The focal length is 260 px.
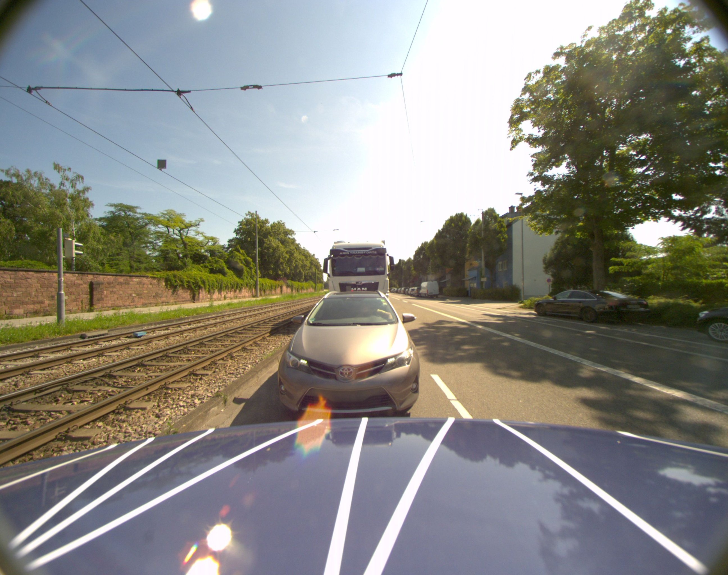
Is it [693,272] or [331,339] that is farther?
[693,272]

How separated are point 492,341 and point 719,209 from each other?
107 feet

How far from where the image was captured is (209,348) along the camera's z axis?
7.38m

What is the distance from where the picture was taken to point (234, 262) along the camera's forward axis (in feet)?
98.0

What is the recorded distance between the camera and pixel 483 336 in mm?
8145

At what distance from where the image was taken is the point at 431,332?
9040 mm

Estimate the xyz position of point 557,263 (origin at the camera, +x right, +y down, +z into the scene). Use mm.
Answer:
(15407, -2122, 20494)

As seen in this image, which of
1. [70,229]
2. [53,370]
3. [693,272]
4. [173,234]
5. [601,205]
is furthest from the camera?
[173,234]

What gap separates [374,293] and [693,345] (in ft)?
31.5

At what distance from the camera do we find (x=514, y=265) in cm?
3094

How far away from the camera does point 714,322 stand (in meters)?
7.27

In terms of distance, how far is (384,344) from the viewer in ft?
11.2

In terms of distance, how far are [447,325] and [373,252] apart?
4287 mm

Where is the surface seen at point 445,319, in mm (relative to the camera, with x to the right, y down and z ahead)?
(3896, 1403, 12465)

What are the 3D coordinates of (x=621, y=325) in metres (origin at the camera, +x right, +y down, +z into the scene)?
(11.03, 1.51, 11.03)

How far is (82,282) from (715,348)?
25.0m

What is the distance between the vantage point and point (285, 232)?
62395mm

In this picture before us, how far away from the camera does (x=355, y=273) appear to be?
33.7 ft

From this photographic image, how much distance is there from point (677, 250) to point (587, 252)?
5426 mm

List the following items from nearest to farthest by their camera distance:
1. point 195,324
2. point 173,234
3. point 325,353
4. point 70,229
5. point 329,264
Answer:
1. point 325,353
2. point 329,264
3. point 195,324
4. point 70,229
5. point 173,234

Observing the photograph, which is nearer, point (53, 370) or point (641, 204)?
point (53, 370)

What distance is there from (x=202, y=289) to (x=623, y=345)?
1038 inches

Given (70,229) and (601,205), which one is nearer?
(601,205)
